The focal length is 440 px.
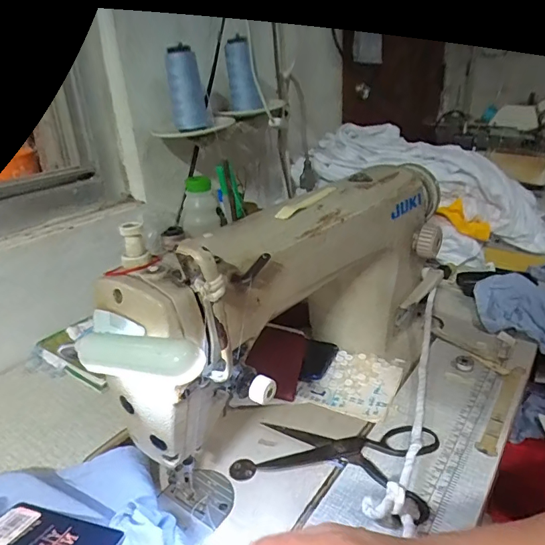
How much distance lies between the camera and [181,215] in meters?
0.732

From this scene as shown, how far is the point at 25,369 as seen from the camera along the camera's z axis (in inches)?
22.65

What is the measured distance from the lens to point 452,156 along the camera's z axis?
31.48 inches

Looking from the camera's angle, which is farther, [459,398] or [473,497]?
[459,398]

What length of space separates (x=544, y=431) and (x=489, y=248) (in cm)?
35.5

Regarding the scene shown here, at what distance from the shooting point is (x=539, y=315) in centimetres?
60.5

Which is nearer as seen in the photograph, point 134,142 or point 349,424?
point 349,424

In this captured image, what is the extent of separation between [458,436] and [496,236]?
1.636 ft

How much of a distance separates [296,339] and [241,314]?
0.811 ft

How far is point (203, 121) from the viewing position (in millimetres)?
661

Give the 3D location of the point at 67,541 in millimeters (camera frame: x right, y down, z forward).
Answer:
(-150, 198, 326)

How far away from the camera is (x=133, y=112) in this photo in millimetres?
652

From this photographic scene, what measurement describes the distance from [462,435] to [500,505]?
30.0 cm

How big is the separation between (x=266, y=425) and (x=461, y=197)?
58.6cm

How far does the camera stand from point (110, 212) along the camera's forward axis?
665 mm

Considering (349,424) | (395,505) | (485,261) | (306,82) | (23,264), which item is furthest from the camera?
(306,82)

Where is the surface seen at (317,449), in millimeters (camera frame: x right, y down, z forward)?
(42, 168, 421)

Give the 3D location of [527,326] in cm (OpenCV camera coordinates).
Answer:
(34.0, 7.2, 59.2)

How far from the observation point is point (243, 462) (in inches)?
16.52

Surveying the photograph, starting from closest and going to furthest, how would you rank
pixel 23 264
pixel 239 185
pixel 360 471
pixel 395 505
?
1. pixel 395 505
2. pixel 360 471
3. pixel 23 264
4. pixel 239 185

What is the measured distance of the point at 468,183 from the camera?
805mm

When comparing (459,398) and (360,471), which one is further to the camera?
(459,398)

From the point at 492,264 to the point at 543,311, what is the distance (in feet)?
0.820
